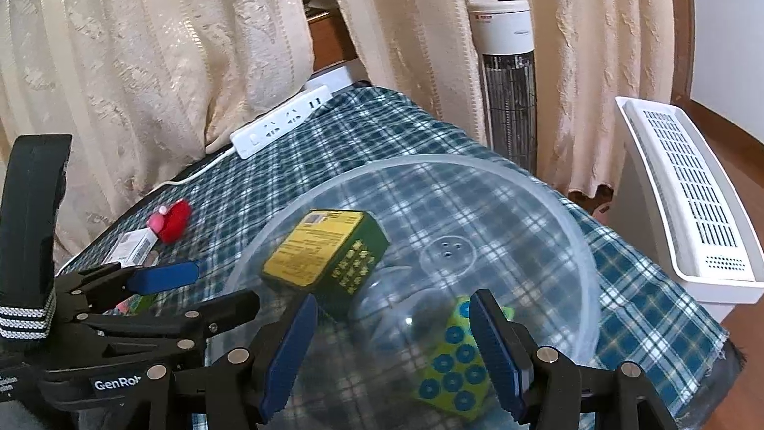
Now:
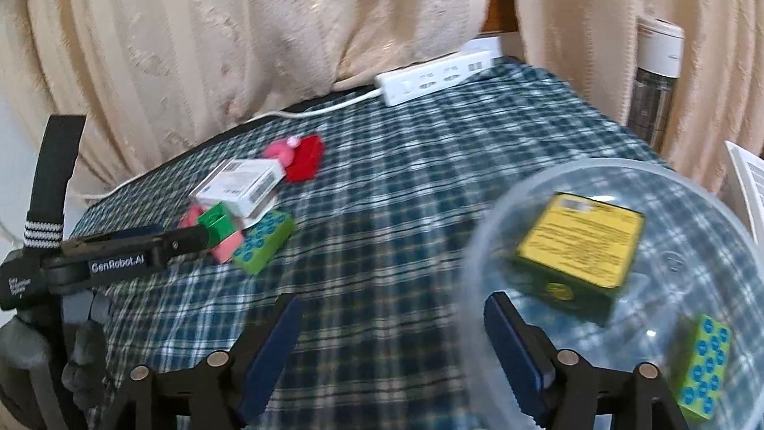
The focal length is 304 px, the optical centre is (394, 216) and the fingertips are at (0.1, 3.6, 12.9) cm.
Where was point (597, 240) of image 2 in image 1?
[314, 246]
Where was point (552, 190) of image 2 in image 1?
[309, 209]
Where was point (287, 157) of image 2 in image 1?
[158, 224]
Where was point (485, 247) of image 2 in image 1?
[244, 271]
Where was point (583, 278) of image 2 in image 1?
[293, 282]
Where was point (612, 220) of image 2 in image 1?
[337, 224]
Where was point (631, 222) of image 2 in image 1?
[352, 222]
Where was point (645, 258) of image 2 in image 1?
[414, 249]
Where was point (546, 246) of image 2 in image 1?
[279, 260]
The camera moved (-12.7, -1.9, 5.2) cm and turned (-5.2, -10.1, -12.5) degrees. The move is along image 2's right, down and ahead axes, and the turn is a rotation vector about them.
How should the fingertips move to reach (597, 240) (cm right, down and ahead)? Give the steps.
Match in image 1: (314, 246)
Lens distortion: too large to triangulate
Depth by eye: about 13.7 cm
Right of the camera: about 10.9 cm
Down from the camera: about 1.3 cm
From the fingertips = (right, down, depth) - fingertips = (10.9, 1.3, 13.7) - (0.1, 3.6, 12.9) = (10.8, -2.3, 0.8) cm
Between the fingers? no
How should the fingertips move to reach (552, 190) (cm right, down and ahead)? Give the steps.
Match in image 1: (309, 209)
Lens distortion: too large to triangulate
Depth by eye: about 18.7 cm
Right of the camera: about 10.8 cm
Down from the camera: about -1.7 cm
From the fingertips = (right, down, depth) - fingertips = (10.8, -1.7, 18.7) - (0.1, 3.6, 12.9) = (10.7, -5.3, 5.8) cm
Between the fingers? no
